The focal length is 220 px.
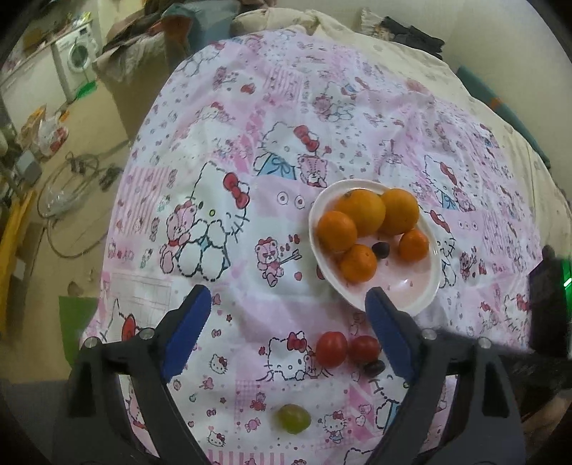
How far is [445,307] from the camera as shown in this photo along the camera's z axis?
0.748ft

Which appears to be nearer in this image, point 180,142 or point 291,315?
point 291,315

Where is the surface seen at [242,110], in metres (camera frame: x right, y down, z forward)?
(-0.076, -0.203, 0.332)

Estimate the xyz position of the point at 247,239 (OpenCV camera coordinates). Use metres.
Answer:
(-0.042, 0.011, 0.232)

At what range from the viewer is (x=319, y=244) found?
0.771 feet

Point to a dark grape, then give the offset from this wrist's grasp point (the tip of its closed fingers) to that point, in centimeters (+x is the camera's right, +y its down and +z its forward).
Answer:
(374, 367), offset (9.3, 11.3, 5.9)

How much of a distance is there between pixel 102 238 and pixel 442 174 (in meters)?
1.14

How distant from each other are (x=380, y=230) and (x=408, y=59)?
116.3 cm

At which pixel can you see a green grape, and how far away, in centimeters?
(294, 417), 14.4 centimeters

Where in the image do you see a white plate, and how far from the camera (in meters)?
(425, 297), 0.222 meters

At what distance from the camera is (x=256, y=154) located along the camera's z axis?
29.2 centimetres

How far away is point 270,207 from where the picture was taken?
25.6 cm

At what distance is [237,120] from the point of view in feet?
1.03

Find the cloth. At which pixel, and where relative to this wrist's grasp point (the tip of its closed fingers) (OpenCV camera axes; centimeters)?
(250, 125), offset (-5.8, -20.0, 18.9)

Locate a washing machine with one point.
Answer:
(77, 57)

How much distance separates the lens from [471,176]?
1.216 ft

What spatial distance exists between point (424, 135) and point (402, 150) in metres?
0.12

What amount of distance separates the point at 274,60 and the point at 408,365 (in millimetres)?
573

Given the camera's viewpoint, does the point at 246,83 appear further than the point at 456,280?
Yes

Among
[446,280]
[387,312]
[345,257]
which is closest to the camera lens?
[387,312]

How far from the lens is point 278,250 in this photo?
9.21 inches

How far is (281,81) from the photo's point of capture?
387mm
